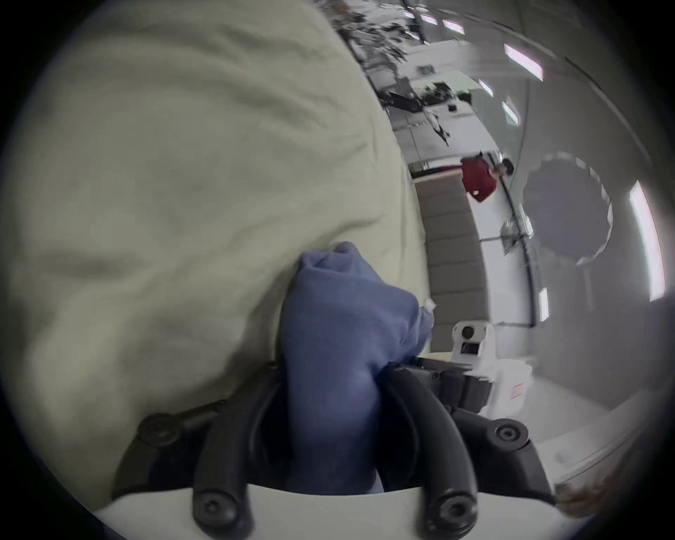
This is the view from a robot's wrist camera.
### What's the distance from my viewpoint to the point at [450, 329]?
about 93.2 centimetres

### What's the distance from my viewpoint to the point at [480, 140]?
about 197.3 centimetres

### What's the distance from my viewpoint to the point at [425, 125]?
about 256.3 centimetres

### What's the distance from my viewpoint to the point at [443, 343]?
about 92.8 centimetres

